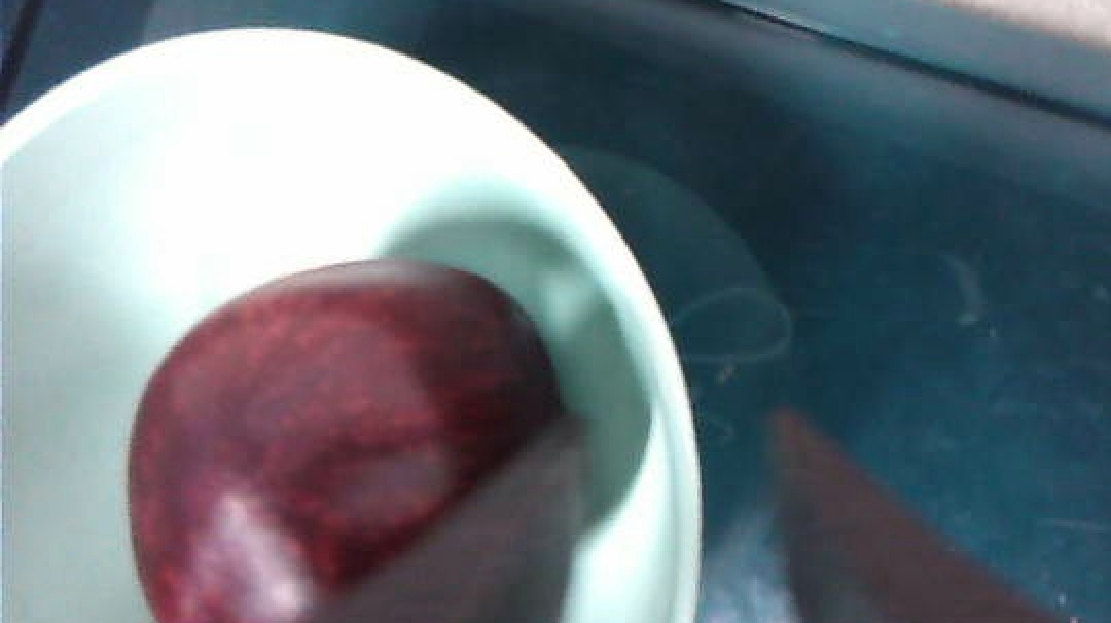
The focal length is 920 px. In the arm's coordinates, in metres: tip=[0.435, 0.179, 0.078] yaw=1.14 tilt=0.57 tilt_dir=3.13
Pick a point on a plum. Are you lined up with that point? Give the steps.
Plum: at (330, 451)
Spot straight below the gripper: (682, 441)
Error right in the picture ≈ -0.035 m
Error up in the picture ≈ 0.000 m
Picture right, in the arm's axes = (cos(yaw), sin(yaw)) = (cos(1.14), sin(1.14)) = (0.418, 0.909)
Picture up, in the arm's axes = (-sin(yaw), cos(yaw)) = (-0.909, 0.418)
Move = error right × picture right + error up × picture up = -0.035 × (0.418, 0.909) + 0.000 × (-0.909, 0.418) = (-0.015, -0.032) m
New position = tip + move = (0.435, 0.179) + (-0.015, -0.032) = (0.420, 0.147) m
Distance to move = √((-0.015)² + (-0.032)²) = 0.035 m
Lined up (within 0.02 m)? 0.035 ≥ 0.02, so no
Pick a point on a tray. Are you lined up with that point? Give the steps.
Tray: at (988, 346)
Spot straight below the gripper: (682, 441)
Error right in the picture ≈ 0.042 m
Error up in the picture ≈ 0.014 m
Picture right, in the arm's axes = (cos(yaw), sin(yaw)) = (cos(1.14), sin(1.14)) = (0.418, 0.909)
Picture up, in the arm's axes = (-sin(yaw), cos(yaw)) = (-0.909, 0.418)
Move = error right × picture right + error up × picture up = 0.042 × (0.418, 0.909) + 0.014 × (-0.909, 0.418) = (0.005, 0.044) m
New position = tip + move = (0.435, 0.179) + (0.005, 0.044) = (0.440, 0.223) m
Distance to move = √(0.005² + 0.044²) = 0.044 m
Lined up (within 0.02 m)? 0.044 ≥ 0.02, so no
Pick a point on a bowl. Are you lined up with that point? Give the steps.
Bowl: at (126, 243)
Spot straight below the gripper: (682, 441)
Error right in the picture ≈ -0.085 m
Error up in the picture ≈ 0.028 m
Picture right, in the arm's axes = (cos(yaw), sin(yaw)) = (cos(1.14), sin(1.14)) = (0.418, 0.909)
Picture up, in the arm's axes = (-sin(yaw), cos(yaw)) = (-0.909, 0.418)
Move = error right × picture right + error up × picture up = -0.085 × (0.418, 0.909) + 0.028 × (-0.909, 0.418) = (-0.061, -0.066) m
New position = tip + move = (0.435, 0.179) + (-0.061, -0.066) = (0.374, 0.113) m
Distance to move = √((-0.061)² + (-0.066)²) = 0.090 m
Lined up (within 0.02 m)? 0.090 ≥ 0.02, so no
